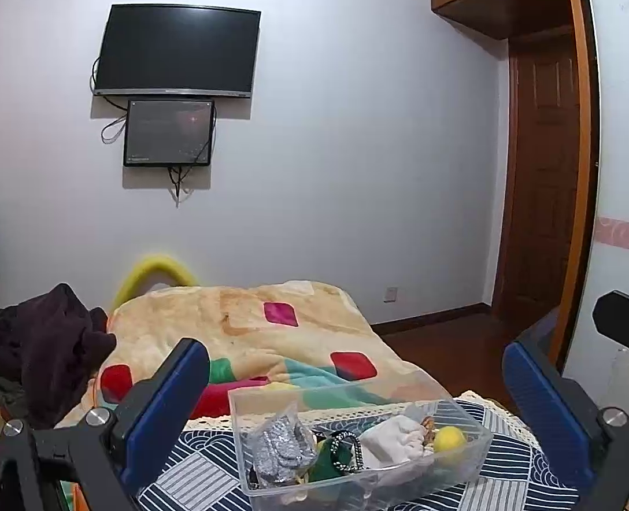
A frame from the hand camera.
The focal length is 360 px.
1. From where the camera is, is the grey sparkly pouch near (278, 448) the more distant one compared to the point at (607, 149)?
no
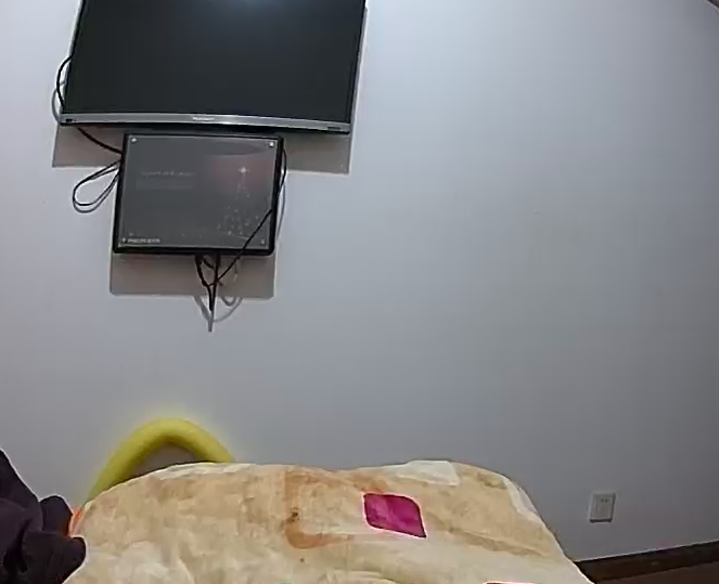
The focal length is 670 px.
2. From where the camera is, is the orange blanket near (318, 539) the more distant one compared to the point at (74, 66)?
no
